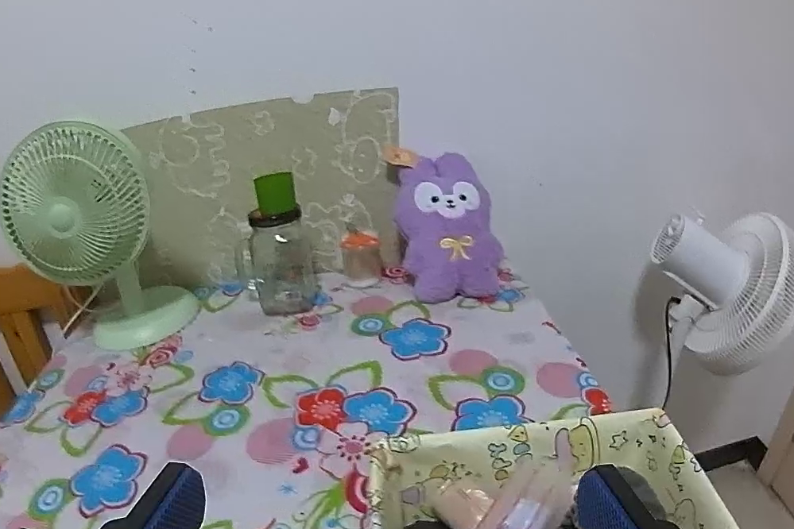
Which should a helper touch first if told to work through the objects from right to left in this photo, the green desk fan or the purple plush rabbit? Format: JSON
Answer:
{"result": "the purple plush rabbit"}
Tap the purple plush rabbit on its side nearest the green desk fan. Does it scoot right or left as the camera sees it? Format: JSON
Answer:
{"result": "right"}
